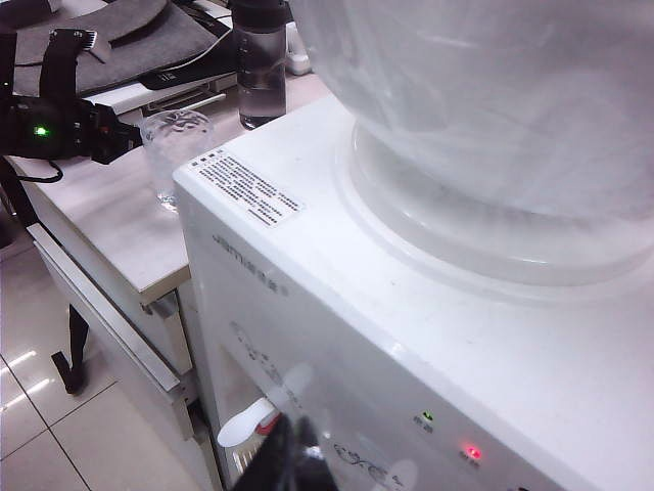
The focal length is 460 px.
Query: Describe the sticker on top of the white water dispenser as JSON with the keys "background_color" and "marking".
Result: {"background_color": "white", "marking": "lines of small dark printed text"}
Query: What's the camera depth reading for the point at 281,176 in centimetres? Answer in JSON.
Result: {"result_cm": 29.2}
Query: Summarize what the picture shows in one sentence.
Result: A white water dispenser with a large translucent bottle on top stands beside a white desk, where a black robotic gripper is next to a clear cup.
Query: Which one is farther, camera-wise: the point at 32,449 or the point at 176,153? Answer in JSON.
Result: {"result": "point at 32,449"}
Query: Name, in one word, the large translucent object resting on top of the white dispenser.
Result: Bottle
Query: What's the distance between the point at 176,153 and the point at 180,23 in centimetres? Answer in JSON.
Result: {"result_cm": 34.4}
